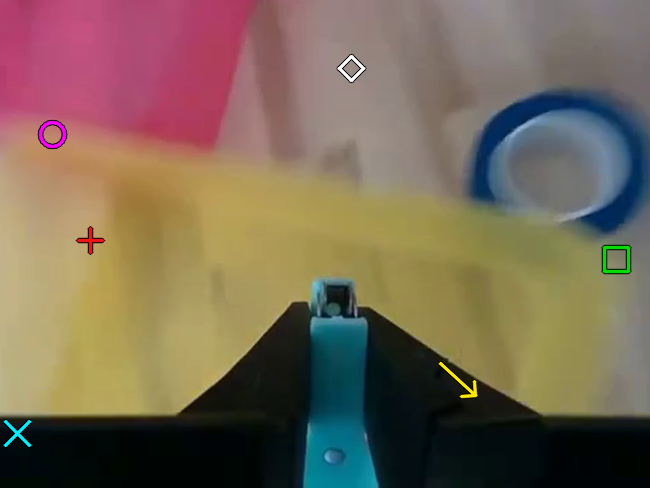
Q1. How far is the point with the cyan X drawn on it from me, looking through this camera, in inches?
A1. approximately 1.3 inches

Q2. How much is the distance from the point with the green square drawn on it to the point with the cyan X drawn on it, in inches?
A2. approximately 8.0 inches

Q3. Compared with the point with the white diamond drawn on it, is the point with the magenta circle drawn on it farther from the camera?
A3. yep

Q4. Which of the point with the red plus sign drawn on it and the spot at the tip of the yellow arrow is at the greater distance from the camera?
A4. the point with the red plus sign drawn on it

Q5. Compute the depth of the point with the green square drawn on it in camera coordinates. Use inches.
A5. approximately 7.1 inches

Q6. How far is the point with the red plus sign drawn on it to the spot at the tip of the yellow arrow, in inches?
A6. approximately 9.8 inches

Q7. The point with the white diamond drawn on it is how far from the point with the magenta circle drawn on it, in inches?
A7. approximately 7.9 inches

